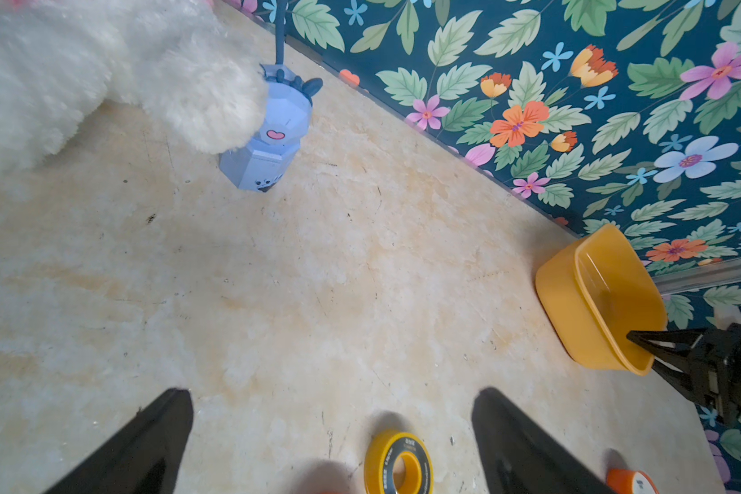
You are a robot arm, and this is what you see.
1. Which of the small blue plastic figurine at <253, 166> or the white plush toy at <68, 35> would a right-to-left scan of the image pass over first?
The small blue plastic figurine.
2. If the robot visits the white plush toy at <68, 35> first and then the sealing tape spool at <394, 446>, which way does it travel between them, right or left?
Right.
3. On a mirror-reversed display of this view, which side of the sealing tape spool at <394, 446> would the small blue plastic figurine at <253, 166> show up on, left or right?
Right.
